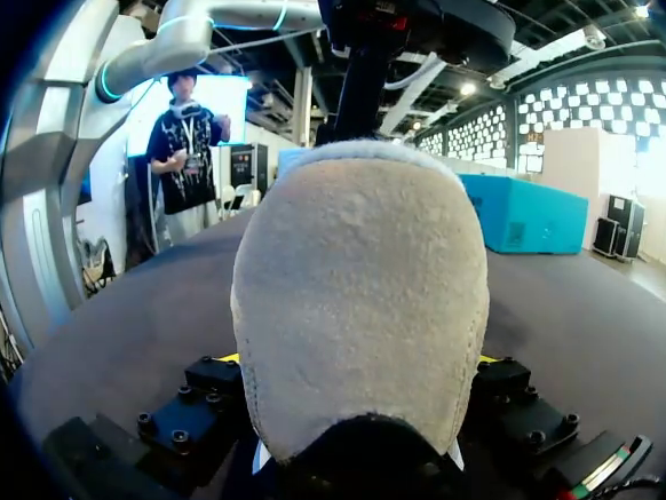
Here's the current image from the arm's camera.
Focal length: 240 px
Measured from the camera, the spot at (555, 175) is 351 cm away.
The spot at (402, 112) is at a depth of 624 cm.
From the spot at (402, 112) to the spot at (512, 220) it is 740 cm.
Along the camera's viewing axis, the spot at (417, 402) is 5 cm out.
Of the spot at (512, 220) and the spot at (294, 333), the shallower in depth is the spot at (294, 333).
